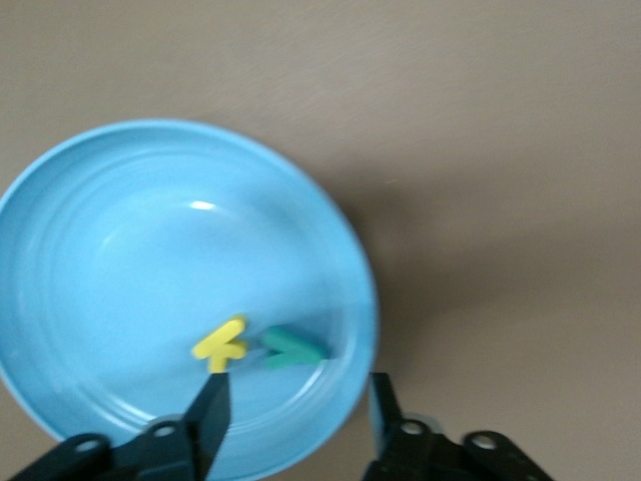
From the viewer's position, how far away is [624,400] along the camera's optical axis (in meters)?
0.23

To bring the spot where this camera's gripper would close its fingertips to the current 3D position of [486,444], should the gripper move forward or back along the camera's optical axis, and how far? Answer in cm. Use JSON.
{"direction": "back", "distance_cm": 6.1}

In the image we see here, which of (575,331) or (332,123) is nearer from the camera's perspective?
(332,123)

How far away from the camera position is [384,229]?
0.667ft

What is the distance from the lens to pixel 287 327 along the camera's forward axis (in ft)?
0.69

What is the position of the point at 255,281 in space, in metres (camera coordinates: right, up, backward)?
(-0.036, -0.019, -0.205)

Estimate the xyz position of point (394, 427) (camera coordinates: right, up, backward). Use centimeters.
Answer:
(2.1, -5.5, -11.6)

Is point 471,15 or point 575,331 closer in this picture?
point 471,15

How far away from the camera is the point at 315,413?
0.21 meters

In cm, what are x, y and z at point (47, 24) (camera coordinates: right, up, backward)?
(-13.1, 10.5, -18.3)

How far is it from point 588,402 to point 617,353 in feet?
0.11

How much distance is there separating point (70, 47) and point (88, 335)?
0.15 metres

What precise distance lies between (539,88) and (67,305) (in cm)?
26.7

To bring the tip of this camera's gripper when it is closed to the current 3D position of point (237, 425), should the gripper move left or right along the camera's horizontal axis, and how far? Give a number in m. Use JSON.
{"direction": "left", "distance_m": 0.039}

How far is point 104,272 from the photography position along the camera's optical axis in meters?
0.21

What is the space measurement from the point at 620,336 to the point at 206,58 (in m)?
0.27

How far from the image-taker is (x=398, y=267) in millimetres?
208

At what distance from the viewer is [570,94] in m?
0.19

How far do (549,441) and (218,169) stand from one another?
0.25 metres

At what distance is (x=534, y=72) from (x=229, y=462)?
0.854 feet

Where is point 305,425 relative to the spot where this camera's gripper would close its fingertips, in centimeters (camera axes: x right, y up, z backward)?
(0.1, -3.7, -4.9)

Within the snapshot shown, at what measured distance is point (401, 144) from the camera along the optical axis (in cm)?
19.3

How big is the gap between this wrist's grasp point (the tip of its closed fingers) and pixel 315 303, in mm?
51

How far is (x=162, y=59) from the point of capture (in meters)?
0.19
